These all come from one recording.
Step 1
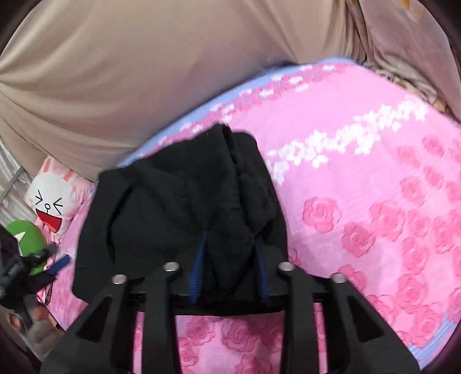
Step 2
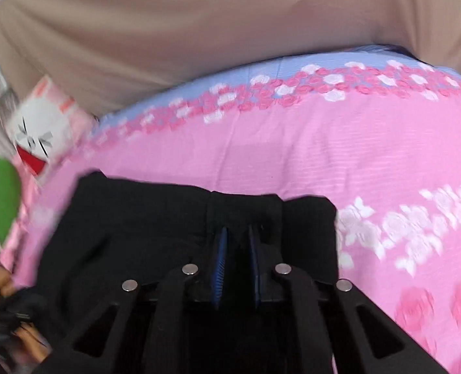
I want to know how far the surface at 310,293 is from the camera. 6.3 centimetres
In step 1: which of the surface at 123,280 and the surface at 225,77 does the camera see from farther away the surface at 225,77
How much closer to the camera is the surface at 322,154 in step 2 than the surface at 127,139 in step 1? 37.7 centimetres
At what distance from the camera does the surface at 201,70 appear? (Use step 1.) 41.5 centimetres
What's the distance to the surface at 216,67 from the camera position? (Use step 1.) 41.9 centimetres
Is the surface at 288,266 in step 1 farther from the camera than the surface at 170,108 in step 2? no
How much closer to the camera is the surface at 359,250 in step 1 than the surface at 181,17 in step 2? 16.5 centimetres
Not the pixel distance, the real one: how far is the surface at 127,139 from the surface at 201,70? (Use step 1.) 37.8 centimetres
